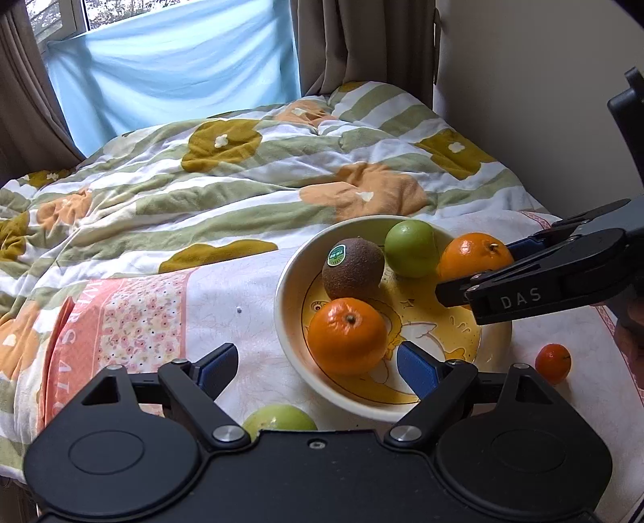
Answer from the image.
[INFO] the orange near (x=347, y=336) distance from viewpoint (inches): 7.7
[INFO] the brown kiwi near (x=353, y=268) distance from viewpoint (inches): 9.4
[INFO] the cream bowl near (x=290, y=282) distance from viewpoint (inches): 9.9
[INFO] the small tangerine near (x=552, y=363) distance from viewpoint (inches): 7.4
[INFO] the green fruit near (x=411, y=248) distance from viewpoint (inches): 9.8
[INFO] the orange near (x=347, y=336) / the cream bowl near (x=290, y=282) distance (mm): 78
